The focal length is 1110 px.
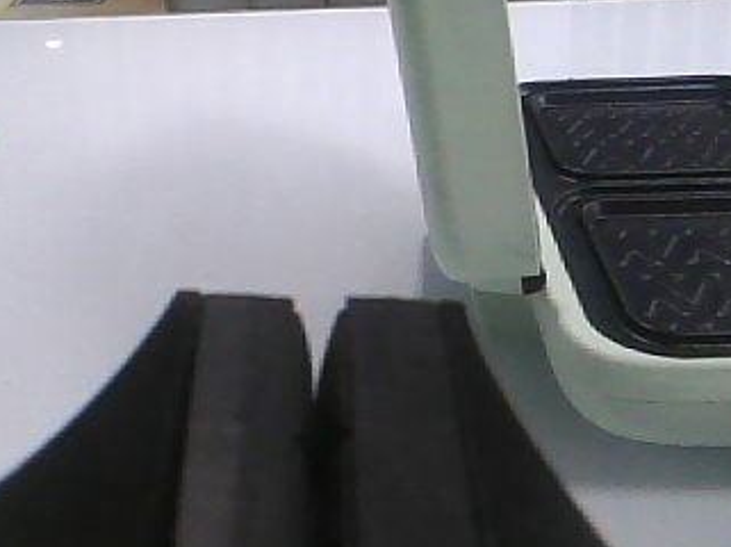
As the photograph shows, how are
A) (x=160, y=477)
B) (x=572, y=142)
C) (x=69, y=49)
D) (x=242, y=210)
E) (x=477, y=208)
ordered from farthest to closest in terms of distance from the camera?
(x=69, y=49) → (x=242, y=210) → (x=572, y=142) → (x=477, y=208) → (x=160, y=477)

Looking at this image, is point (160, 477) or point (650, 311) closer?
point (160, 477)

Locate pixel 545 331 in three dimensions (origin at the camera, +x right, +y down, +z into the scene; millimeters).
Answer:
(62, 19, 393)

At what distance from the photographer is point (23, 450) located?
1.392 feet

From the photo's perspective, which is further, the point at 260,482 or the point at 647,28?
the point at 647,28

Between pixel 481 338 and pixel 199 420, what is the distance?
0.386m

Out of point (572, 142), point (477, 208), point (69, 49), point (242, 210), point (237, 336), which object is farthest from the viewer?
point (69, 49)

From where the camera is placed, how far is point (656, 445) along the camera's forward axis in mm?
418

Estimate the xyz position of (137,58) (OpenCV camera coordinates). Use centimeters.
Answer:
(-17.0, -15.9, 81.4)

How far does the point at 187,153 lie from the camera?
2.162ft

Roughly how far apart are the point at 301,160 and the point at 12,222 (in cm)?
16.6

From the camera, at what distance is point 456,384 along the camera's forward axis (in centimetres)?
10.1

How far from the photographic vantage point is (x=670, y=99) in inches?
21.92

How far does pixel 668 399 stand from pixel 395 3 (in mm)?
154

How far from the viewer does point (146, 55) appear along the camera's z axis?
2.685 ft

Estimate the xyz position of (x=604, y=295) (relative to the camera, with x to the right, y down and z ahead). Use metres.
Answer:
(0.083, 0.007, 0.397)

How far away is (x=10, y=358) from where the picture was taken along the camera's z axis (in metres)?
0.476

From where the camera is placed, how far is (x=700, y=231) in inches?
17.40

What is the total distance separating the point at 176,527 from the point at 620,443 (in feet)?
1.162

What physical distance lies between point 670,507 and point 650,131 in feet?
0.645

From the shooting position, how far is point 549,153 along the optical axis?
49.6 cm

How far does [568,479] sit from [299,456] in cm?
32.6

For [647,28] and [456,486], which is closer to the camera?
[456,486]
